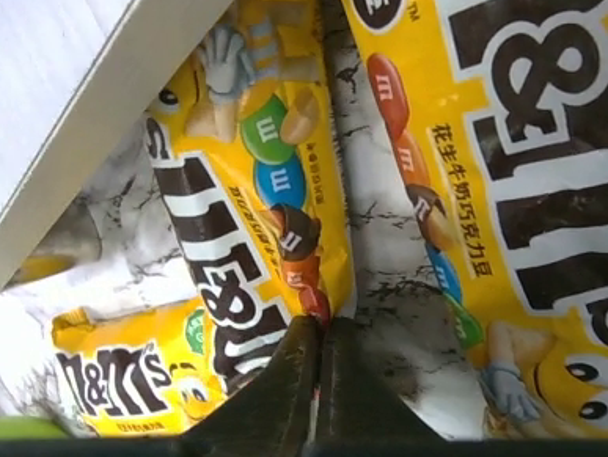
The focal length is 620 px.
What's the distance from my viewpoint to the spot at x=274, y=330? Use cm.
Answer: 14.6 cm.
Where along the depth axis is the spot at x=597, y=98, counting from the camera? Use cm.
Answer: 8.0 cm.
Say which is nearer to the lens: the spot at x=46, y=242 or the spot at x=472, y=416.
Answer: The spot at x=472, y=416.
